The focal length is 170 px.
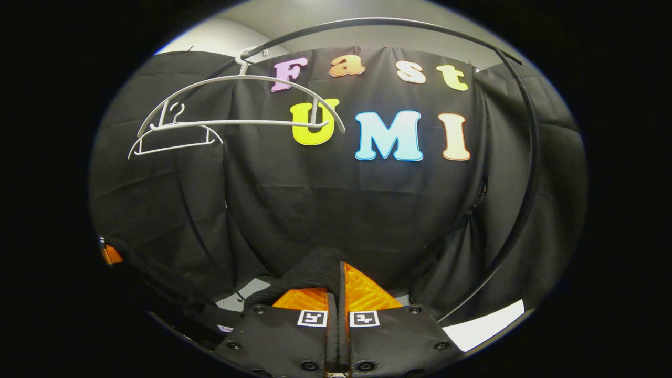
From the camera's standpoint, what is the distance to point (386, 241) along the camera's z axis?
0.87m

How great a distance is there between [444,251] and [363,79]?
1.32 metres

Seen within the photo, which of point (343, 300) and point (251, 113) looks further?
point (251, 113)

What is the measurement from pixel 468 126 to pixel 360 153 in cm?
66.6

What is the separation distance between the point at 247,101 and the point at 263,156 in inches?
20.90

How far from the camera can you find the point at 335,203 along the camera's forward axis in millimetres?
895

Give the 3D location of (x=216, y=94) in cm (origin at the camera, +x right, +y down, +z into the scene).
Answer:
(-92.3, -84.8, 79.0)

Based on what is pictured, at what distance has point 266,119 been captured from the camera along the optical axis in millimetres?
920

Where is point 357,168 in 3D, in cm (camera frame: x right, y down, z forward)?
(9.8, -14.5, 85.1)

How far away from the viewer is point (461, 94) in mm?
627

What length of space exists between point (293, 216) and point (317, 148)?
17.83 inches

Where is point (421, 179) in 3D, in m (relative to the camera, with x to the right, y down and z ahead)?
(0.425, -0.080, 0.778)

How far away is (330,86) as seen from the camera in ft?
2.75

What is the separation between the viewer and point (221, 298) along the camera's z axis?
0.78 metres

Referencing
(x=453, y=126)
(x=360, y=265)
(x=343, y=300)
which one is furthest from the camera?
(x=360, y=265)

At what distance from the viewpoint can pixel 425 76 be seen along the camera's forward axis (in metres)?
0.68

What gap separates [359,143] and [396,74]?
0.57m

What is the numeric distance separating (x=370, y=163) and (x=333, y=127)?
0.30 m

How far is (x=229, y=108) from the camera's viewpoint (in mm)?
909

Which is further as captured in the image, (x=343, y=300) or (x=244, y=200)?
(x=244, y=200)

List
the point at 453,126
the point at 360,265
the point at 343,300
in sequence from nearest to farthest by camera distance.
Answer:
the point at 343,300, the point at 453,126, the point at 360,265

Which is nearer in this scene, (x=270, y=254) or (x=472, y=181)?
(x=472, y=181)

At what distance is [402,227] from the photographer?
2.749ft
